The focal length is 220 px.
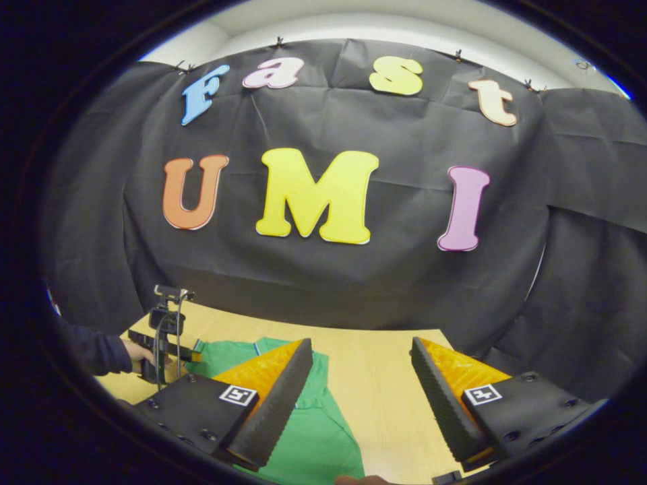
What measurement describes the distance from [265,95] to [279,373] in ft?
2.868

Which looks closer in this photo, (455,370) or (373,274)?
(455,370)

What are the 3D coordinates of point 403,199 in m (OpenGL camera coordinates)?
(0.237, 0.149, -0.610)

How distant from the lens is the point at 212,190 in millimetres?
665

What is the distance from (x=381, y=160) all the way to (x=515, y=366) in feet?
3.672

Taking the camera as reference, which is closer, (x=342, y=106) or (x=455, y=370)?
(x=455, y=370)

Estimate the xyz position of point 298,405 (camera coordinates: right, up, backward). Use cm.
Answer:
(-8.2, -41.9, -36.0)

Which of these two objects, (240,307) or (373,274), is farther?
(240,307)

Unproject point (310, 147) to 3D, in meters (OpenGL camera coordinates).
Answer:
(-0.053, 0.342, -0.628)

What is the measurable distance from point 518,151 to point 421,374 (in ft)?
2.979

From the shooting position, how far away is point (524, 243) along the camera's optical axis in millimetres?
550

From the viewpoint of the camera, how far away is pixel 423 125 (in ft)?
1.869

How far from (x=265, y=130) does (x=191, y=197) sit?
0.376m

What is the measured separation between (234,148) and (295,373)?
0.760 meters

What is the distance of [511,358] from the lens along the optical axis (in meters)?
0.536

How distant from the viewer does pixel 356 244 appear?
65.2 cm

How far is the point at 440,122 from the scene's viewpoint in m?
0.557

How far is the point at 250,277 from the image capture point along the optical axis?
2.301 ft

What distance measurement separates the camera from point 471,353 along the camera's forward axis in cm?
68.5

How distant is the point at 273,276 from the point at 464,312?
71.3cm

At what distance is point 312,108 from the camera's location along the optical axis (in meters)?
0.608
